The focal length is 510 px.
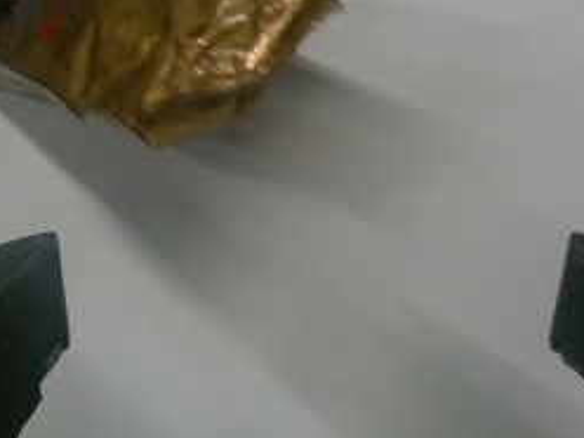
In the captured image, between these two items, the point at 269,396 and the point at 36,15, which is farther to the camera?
the point at 36,15

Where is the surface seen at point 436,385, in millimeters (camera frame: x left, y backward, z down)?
(-37, -132, 42)

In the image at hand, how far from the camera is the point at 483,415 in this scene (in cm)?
12.7

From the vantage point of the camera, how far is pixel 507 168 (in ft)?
0.515

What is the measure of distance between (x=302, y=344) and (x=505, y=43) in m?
0.123

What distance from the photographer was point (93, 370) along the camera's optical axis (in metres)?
0.147

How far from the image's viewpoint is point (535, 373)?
0.130 metres

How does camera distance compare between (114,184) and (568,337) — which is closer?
(568,337)

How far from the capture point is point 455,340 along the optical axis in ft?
0.447

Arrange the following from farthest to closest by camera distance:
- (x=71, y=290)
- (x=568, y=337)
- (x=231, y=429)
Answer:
(x=71, y=290) → (x=231, y=429) → (x=568, y=337)

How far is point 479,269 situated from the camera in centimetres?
14.4

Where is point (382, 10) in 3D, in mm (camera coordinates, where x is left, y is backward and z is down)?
(-34, -194, -78)

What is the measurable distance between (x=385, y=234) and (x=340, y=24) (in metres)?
0.089

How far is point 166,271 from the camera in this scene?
0.519 feet

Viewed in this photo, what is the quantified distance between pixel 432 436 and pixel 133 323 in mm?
89

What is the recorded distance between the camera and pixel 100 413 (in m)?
0.141

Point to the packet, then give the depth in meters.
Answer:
(177, 20), 0.131 meters

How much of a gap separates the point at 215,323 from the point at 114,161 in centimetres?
7.4
